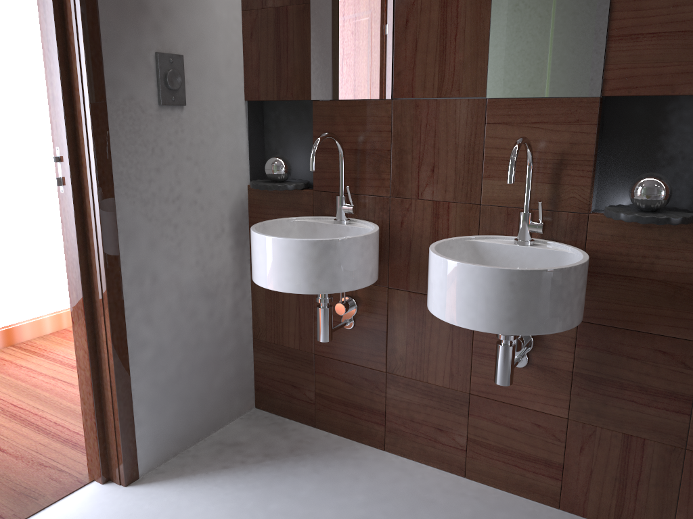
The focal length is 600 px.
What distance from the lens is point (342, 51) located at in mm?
1996

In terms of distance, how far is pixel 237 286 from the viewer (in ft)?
7.76

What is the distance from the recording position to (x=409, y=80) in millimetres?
1892

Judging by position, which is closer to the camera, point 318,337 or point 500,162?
point 500,162

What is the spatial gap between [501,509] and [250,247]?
4.31 ft

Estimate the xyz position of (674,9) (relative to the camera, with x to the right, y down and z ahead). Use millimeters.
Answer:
(812, -621, 1486)

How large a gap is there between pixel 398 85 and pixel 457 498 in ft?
4.44

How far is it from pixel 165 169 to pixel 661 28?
1499mm

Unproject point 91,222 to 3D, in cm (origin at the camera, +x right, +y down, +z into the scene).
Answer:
(-77, -11, 182)

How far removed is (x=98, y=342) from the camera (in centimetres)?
193

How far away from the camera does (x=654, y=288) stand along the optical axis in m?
1.63

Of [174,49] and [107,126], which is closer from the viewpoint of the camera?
[107,126]

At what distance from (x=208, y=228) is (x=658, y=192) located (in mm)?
1460

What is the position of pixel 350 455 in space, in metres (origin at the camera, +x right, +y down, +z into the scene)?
(0.02, 0.72, 2.21)

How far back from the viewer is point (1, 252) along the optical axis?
3.14 m

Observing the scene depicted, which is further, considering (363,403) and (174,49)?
(363,403)

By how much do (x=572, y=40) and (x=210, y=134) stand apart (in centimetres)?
122

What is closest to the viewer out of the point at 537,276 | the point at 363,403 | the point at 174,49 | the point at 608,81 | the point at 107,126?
the point at 537,276

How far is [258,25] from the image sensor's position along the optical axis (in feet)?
7.09

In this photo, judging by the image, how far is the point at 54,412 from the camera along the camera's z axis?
2509 millimetres

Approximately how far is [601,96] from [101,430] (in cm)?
186

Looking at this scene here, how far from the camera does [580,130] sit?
165 centimetres

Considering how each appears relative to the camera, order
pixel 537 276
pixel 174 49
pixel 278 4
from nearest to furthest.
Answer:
pixel 537 276
pixel 174 49
pixel 278 4
